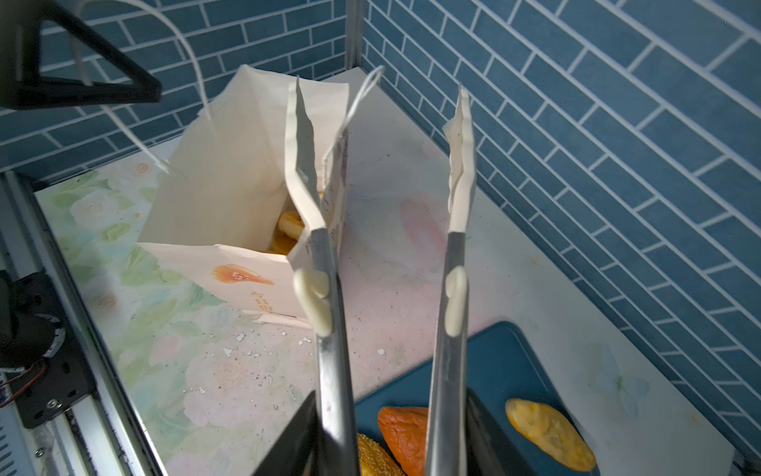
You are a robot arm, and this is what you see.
Operator: right of the claw: the blue tray @ (x=505, y=372)? True or false?
Robot: True.
Operator: Project the fingertip-to-blue tray @ (x=505, y=372) vector onto the approach axis: how long is it? Roughly is fine. Tell me briefly.
Robot: 0.26 m from the fingertips.
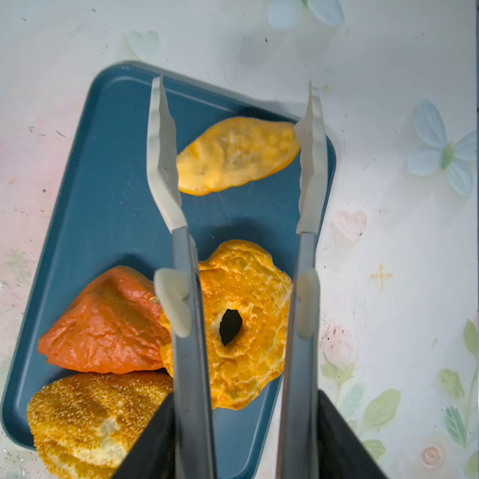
Operator: right of the claw: the blue tray @ (x=106, y=228)? True or false?
Robot: False.
Operator: Project the fingertip-to-blue tray @ (x=106, y=228) vector onto the approach axis: how long is it? Roughly is fine. Tell me briefly.
Robot: 0.20 m from the fingertips.
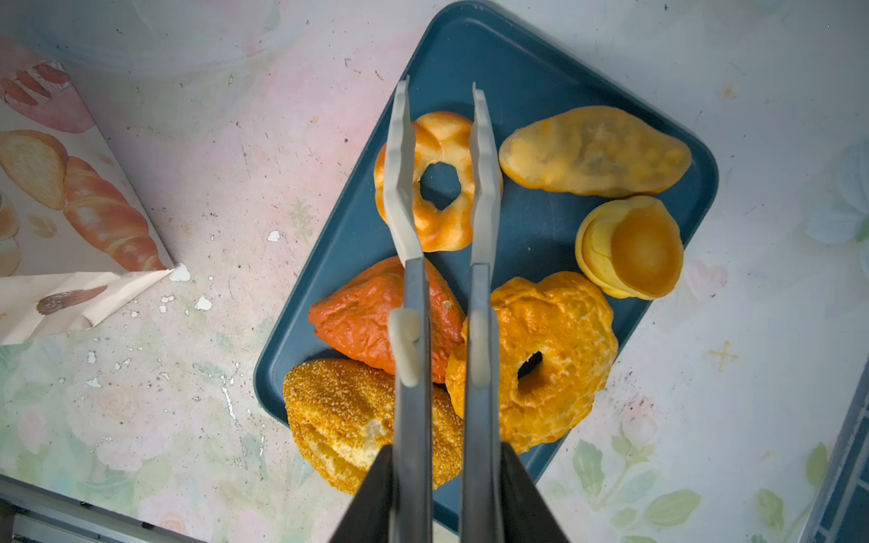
Operator: right of the claw: the paper bag @ (x=83, y=251)? True or false?
Robot: False.
Operator: Project the fingertip-to-paper bag @ (x=83, y=251) vector onto the approach axis: how long is it? Roughly is fine. Tell me briefly.
Robot: 0.15 m from the fingertips.
